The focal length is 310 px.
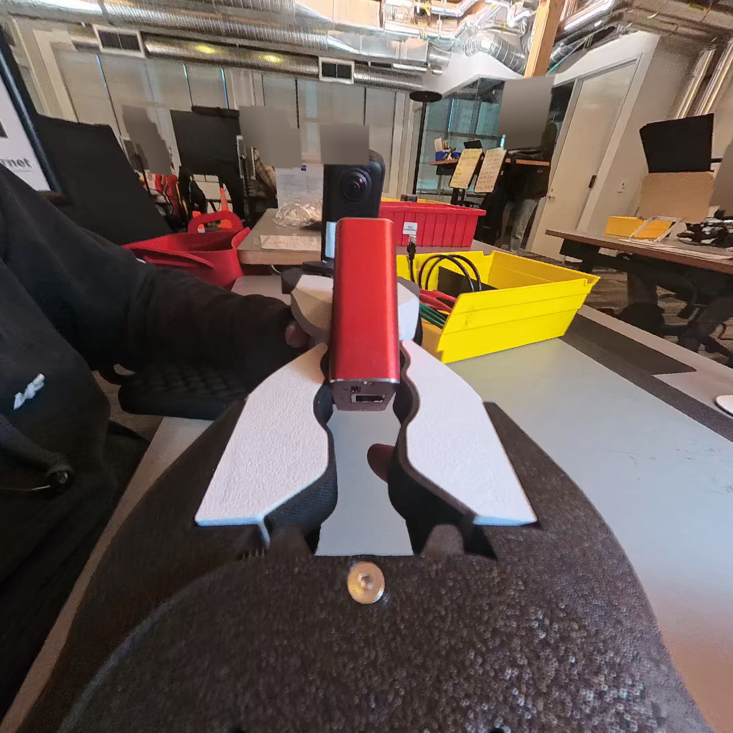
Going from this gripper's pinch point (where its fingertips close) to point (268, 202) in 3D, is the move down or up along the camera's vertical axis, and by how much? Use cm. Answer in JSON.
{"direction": "up", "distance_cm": 161.0}

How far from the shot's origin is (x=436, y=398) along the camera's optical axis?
0.311ft

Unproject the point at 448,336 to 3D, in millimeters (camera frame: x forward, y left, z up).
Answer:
(384, -102, 38)

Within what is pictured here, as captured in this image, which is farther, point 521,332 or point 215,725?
point 521,332

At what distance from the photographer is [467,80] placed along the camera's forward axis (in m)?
4.773

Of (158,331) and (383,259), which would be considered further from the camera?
(158,331)

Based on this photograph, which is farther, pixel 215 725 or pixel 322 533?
pixel 322 533

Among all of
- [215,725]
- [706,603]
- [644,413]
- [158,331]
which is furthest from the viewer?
[644,413]

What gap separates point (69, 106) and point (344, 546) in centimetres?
769.0

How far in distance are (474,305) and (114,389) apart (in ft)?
1.377

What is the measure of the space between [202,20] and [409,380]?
6358 millimetres

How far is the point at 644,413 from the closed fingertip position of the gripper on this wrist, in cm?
37.8

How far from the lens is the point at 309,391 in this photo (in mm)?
98

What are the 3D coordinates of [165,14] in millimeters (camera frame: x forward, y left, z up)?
(3979, 2606, 4552)

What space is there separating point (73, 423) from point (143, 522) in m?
0.227

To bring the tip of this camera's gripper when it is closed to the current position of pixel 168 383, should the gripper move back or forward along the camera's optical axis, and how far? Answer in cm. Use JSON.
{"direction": "forward", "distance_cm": 17.0}

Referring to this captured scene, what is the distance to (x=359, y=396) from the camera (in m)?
0.110

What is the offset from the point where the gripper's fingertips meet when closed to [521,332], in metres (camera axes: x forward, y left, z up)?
(0.313, -0.231, 0.042)

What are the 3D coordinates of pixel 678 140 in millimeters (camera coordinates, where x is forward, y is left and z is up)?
(1426, -1445, 1049)

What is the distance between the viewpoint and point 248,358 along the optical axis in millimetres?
322

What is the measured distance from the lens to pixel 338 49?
458.5 cm

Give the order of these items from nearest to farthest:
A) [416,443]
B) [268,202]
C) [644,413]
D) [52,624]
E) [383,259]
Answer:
[416,443] < [383,259] < [52,624] < [644,413] < [268,202]

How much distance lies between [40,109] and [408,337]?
24.759ft

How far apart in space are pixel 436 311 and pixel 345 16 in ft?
18.992

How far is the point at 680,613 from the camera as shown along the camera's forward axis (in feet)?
0.591

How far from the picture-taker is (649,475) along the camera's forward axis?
0.883 ft

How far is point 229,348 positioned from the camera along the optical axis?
1.052ft
